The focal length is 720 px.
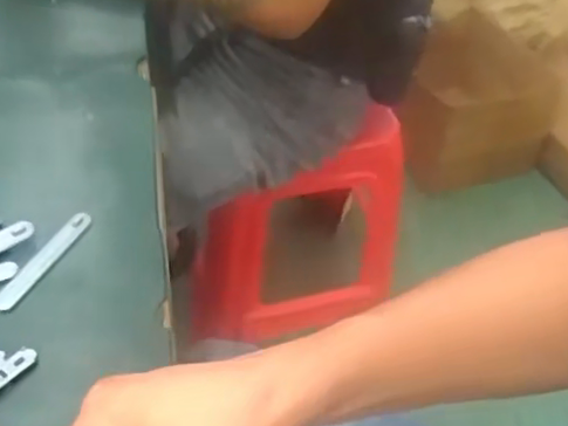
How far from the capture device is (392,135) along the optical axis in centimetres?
105.4

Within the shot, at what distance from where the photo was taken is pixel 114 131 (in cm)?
59.8

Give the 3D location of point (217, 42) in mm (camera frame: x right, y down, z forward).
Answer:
(-88, -223, 914)

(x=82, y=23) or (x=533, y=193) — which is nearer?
(x=82, y=23)

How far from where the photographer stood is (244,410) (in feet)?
1.08

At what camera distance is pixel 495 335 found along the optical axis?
1.257 ft

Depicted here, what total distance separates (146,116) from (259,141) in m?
0.28

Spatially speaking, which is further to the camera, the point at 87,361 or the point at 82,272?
the point at 82,272

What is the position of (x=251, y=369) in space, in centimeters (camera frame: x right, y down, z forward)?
(-1.6, 7.3, 34.6)

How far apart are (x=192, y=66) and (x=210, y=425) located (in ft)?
2.19

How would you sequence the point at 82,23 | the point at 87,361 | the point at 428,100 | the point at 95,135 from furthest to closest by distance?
the point at 428,100 > the point at 82,23 > the point at 95,135 > the point at 87,361

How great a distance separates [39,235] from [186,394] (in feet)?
0.74

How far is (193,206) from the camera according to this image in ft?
2.97

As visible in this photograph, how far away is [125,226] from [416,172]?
1090mm

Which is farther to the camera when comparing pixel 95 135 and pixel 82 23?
pixel 82 23

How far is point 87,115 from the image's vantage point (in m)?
0.60

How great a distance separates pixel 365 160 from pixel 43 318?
2.226ft

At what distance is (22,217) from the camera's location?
1.693 ft

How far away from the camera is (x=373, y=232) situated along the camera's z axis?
46.05 inches

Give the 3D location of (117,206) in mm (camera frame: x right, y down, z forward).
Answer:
(-127, -6, 541)

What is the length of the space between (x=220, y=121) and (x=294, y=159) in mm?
121

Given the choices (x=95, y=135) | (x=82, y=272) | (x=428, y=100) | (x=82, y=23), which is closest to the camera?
(x=82, y=272)

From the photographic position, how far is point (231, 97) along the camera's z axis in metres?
0.89
